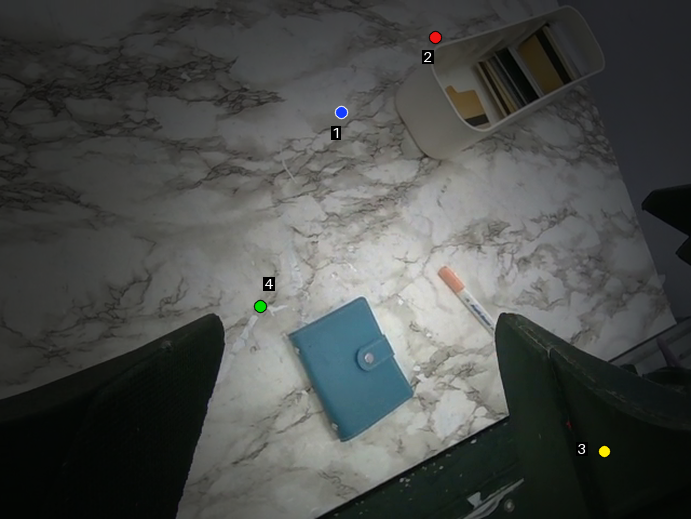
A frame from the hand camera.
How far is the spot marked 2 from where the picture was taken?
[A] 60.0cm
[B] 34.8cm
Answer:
[A]
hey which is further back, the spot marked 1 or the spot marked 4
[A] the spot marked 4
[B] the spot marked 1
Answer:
[B]
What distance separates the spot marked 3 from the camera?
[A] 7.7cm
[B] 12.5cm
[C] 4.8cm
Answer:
[A]
